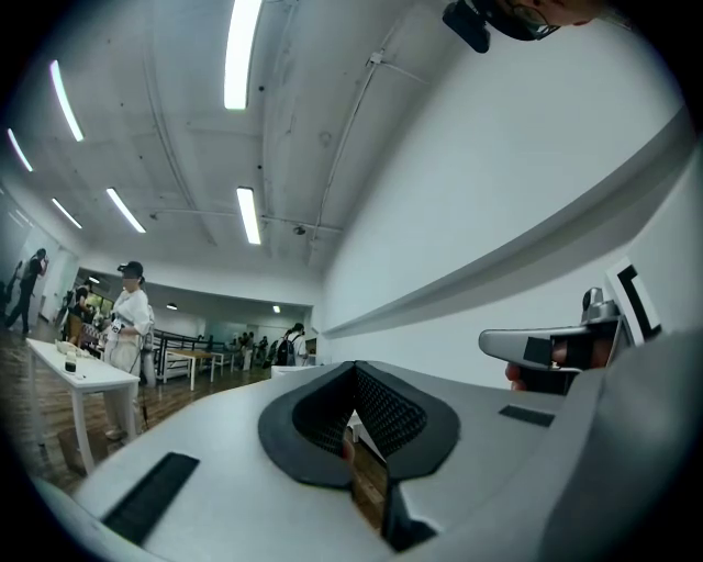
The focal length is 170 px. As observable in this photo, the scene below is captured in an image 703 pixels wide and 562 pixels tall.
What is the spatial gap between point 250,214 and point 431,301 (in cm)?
237.7

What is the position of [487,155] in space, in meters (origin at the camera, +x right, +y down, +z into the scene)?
(0.604, -0.566, 0.522)

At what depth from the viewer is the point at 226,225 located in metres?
2.811

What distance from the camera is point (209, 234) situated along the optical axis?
9.739 feet

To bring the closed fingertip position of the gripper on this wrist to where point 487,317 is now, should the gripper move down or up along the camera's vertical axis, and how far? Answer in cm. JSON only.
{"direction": "down", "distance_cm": 12.4}

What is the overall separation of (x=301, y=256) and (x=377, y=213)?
2.716m

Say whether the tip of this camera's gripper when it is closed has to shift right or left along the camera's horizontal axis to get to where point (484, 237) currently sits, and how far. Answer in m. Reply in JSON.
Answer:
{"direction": "right", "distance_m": 0.524}

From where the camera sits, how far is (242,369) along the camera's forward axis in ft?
14.891

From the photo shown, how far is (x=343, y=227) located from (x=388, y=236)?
1.611 m

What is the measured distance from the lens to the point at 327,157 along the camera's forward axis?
177.8 centimetres

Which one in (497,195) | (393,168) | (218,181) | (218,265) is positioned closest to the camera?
(497,195)

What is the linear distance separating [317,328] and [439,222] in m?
3.340

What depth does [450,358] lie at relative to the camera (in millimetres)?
782

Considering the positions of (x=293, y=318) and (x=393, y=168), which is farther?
(x=293, y=318)

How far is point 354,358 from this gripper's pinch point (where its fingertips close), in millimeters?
2148

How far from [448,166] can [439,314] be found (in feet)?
2.833

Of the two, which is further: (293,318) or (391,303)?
(293,318)

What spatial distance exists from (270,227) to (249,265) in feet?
4.292

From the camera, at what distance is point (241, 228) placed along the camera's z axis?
9.628 ft

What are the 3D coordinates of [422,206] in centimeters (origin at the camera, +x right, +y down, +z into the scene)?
(43.0, -46.0, 95.3)

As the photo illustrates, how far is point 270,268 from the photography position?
143.85 inches

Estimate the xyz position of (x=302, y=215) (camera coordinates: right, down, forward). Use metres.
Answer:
(-0.893, -1.116, 2.707)

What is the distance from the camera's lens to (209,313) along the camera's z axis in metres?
4.622

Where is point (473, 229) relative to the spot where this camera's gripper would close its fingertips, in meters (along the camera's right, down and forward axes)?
(0.513, -0.270, 0.504)

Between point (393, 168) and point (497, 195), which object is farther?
point (393, 168)

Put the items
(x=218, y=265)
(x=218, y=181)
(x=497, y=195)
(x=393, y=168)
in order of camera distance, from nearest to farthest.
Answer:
1. (x=497, y=195)
2. (x=393, y=168)
3. (x=218, y=181)
4. (x=218, y=265)

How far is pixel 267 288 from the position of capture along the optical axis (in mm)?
3479
